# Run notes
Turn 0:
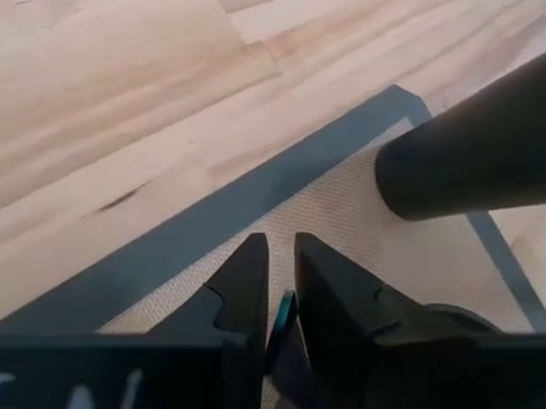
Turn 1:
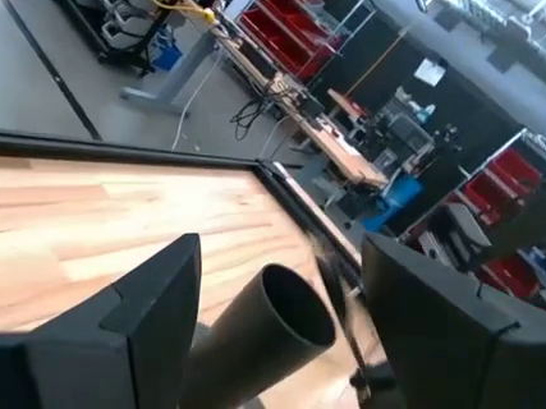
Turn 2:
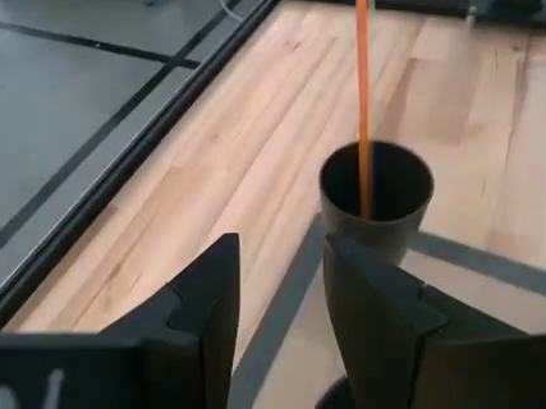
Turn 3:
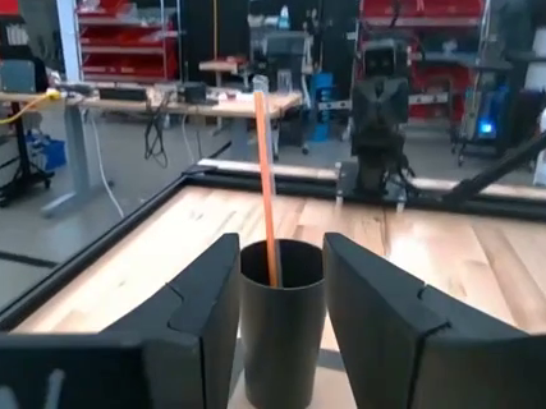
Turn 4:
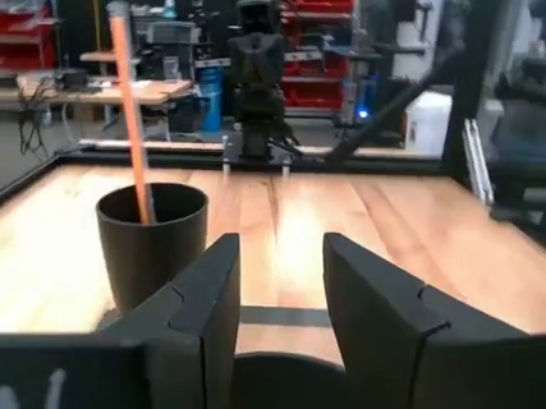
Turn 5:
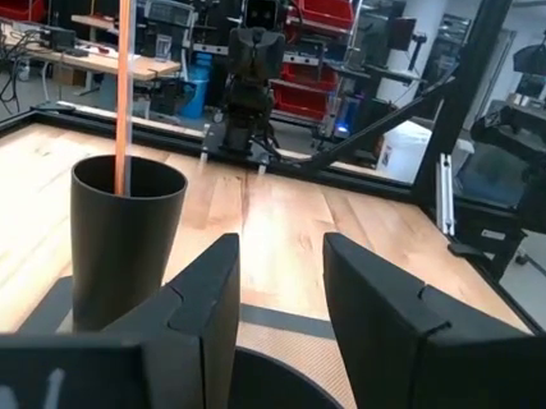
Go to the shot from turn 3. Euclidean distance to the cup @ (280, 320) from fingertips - 205 mm
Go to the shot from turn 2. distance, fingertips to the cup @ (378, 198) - 240 mm
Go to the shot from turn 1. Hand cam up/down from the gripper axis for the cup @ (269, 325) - down
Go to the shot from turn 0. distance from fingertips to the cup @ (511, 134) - 149 mm
